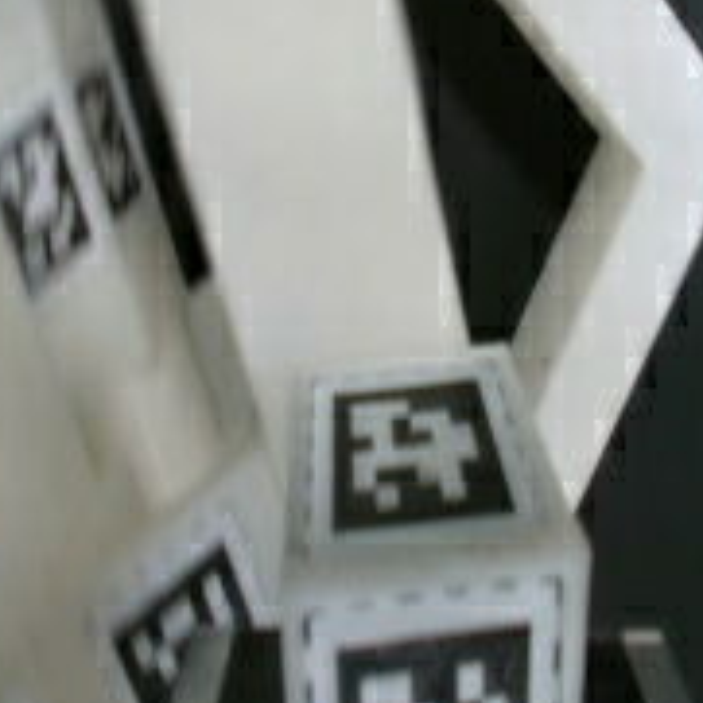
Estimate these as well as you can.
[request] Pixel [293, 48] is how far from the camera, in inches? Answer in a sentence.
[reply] Relative to the camera, pixel [293, 48] sits at a depth of 4.6 in.
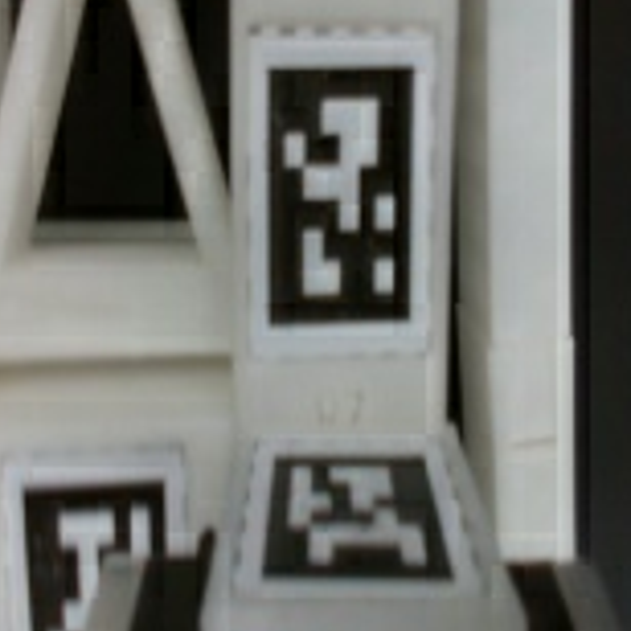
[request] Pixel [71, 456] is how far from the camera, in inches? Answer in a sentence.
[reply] Relative to the camera, pixel [71, 456] sits at a depth of 3.6 in.
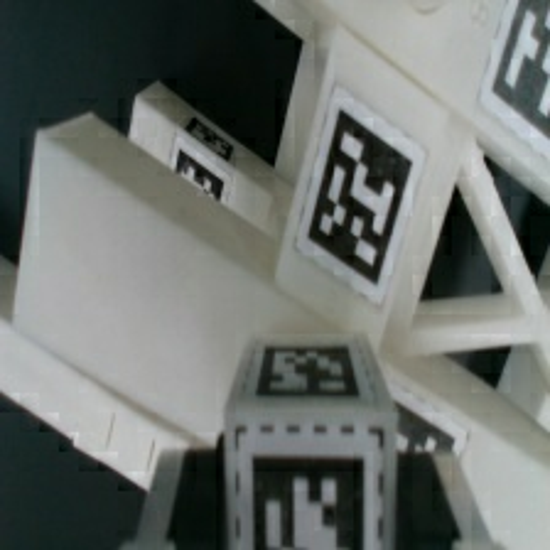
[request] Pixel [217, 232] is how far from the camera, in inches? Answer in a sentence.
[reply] Relative to the camera, pixel [217, 232] sits at a depth of 4.1 in.
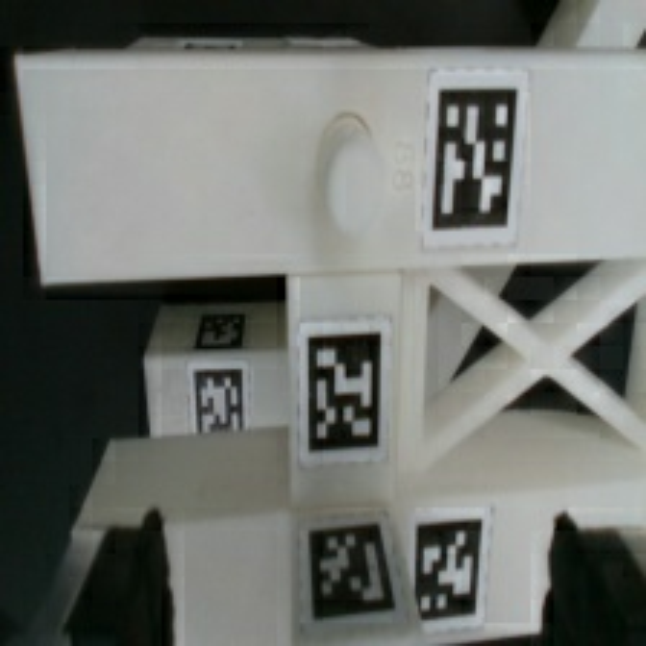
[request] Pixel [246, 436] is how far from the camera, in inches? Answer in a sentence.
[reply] Relative to the camera, pixel [246, 436] sits at a depth of 6.1 in.
